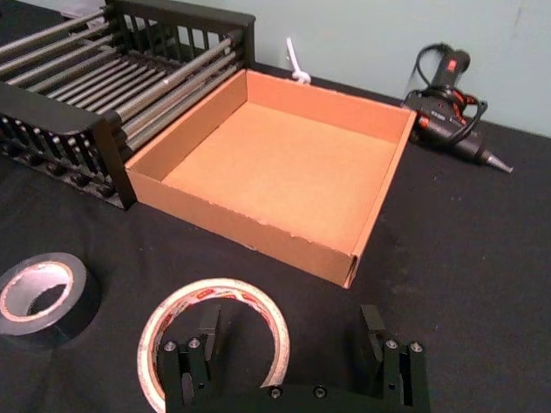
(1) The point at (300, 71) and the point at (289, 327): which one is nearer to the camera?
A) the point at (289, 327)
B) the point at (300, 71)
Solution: A) the point at (289, 327)
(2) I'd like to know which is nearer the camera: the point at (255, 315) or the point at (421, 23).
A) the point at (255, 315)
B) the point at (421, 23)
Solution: A) the point at (255, 315)
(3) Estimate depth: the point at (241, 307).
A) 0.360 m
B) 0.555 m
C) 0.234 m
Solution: C) 0.234 m
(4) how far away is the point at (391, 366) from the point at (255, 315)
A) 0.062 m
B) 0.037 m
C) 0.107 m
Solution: C) 0.107 m
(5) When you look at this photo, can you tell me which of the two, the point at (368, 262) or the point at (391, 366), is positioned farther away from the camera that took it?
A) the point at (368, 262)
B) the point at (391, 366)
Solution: A) the point at (368, 262)
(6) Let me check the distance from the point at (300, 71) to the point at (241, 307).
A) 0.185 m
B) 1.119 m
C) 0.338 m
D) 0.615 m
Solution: C) 0.338 m
